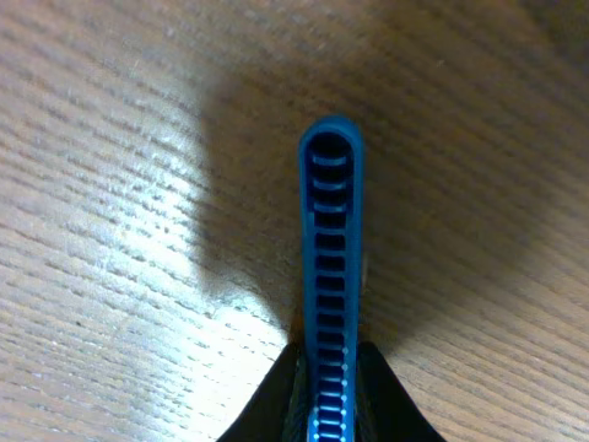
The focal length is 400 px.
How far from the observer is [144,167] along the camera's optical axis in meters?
0.08

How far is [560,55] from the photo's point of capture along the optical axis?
0.221 feet

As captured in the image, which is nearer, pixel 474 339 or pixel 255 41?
pixel 255 41

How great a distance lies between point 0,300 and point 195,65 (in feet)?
0.22

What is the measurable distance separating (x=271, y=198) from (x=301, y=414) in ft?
0.15

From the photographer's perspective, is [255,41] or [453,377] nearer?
[255,41]

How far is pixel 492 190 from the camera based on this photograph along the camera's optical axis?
0.08 metres

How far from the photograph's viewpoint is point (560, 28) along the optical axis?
0.07 m

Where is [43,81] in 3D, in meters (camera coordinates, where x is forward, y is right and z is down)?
(0.073, -0.044, -0.025)

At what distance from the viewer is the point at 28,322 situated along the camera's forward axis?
94mm

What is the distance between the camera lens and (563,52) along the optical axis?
2.64 inches

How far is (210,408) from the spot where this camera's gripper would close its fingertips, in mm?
32

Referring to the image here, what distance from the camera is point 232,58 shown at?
0.231 feet

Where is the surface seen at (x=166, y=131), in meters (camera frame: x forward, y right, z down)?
(0.076, -0.024, -0.016)

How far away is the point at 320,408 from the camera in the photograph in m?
0.09

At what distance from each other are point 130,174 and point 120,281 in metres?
0.03

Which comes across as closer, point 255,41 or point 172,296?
point 255,41

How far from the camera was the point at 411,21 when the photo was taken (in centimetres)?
6.7

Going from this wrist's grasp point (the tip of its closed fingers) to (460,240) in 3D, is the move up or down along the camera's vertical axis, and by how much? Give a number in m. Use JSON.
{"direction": "up", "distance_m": 0.030}

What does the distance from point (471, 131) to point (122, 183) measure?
0.224 ft

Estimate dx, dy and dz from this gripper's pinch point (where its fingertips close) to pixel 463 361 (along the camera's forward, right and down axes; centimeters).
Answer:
(0.0, 3.6, 0.1)

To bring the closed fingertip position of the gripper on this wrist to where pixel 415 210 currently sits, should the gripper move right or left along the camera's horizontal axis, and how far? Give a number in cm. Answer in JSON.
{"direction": "right", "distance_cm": 1.9}

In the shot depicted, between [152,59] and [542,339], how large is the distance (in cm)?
10.4

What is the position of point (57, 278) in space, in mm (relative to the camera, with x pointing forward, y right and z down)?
(89, -51, 12)
